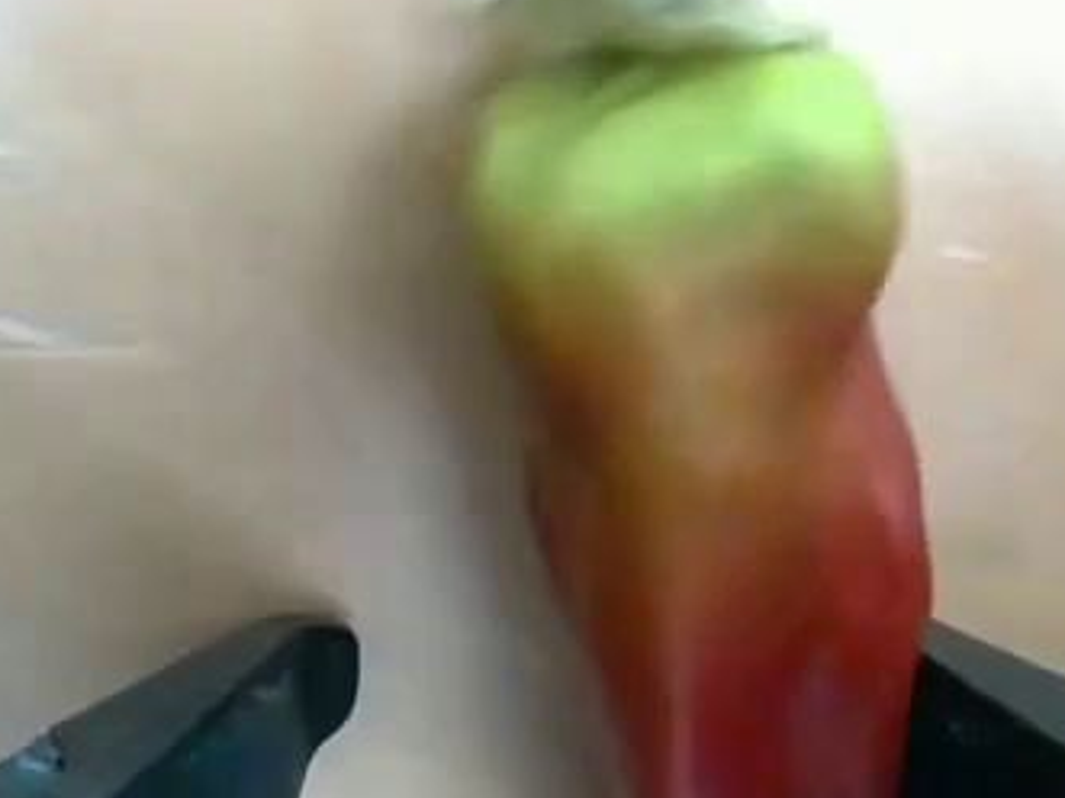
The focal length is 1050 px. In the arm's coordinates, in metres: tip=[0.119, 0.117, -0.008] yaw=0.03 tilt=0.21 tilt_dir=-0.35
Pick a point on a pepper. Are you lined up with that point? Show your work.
Pepper: pixel (725, 477)
Where the gripper would land: (606, 659)
Gap right in the picture ≈ 0.004 m
Gap up in the picture ≈ 0.028 m
Picture right, in the arm's axes = (cos(yaw), sin(yaw)) = (cos(0.03), sin(0.03)) = (1.000, 0.030)
Picture up, in the arm's axes = (-sin(yaw), cos(yaw)) = (-0.030, 1.000)
Move = gap right · picture right + gap up · picture up = 0.004 · (1.000, 0.030) + 0.028 · (-0.030, 1.000) = (0.003, 0.028) m
Goal = tip + move = (0.119, 0.117) + (0.003, 0.028) = (0.122, 0.145) m
Length of the move = √(0.003² + 0.028²) = 0.028 m
Lined up (within 0.02 m)? 0.028 ≥ 0.02, so no
